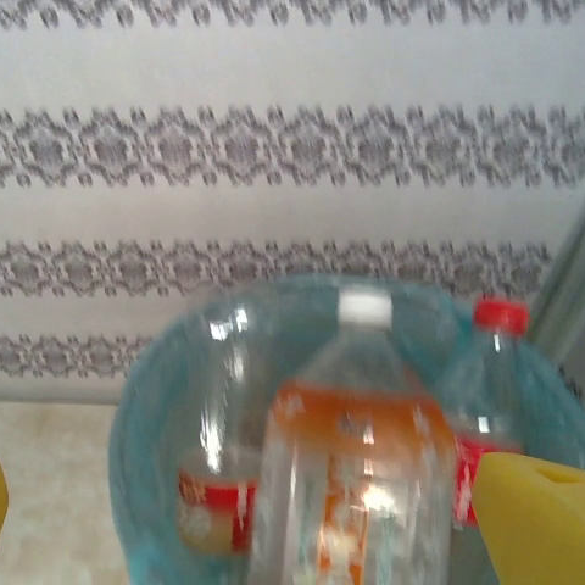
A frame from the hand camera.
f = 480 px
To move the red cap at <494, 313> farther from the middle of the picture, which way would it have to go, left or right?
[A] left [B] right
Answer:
B
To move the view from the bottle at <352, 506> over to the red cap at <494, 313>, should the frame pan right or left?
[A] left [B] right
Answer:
B
